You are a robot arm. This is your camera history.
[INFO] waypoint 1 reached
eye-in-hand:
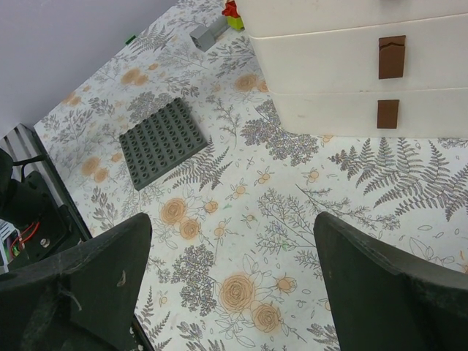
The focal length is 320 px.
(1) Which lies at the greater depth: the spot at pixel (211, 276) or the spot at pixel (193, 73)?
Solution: the spot at pixel (193, 73)
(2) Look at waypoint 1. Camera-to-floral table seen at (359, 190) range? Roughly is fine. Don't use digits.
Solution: thirty-five centimetres
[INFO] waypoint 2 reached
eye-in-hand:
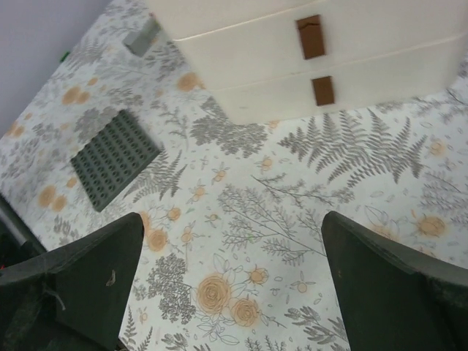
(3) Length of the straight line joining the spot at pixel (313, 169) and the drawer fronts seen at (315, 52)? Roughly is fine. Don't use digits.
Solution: thirteen centimetres
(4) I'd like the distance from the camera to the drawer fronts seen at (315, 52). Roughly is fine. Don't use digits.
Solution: twenty-eight centimetres
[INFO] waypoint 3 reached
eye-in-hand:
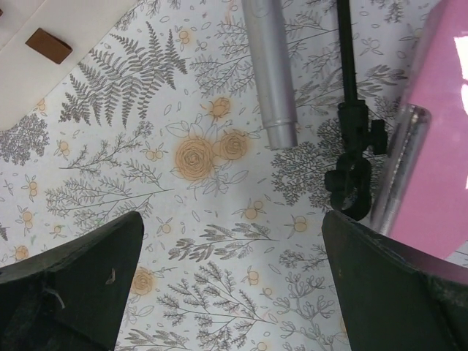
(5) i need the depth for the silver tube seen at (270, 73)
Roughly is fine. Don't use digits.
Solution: twenty-seven centimetres
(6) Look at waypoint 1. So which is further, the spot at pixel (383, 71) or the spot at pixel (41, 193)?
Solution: the spot at pixel (41, 193)
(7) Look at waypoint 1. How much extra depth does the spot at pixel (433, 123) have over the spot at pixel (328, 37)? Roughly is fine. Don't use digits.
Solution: five centimetres
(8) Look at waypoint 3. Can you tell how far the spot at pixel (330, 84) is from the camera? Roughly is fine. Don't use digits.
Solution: twenty-nine centimetres
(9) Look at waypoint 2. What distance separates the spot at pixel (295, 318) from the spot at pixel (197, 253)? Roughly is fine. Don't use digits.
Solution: thirteen centimetres
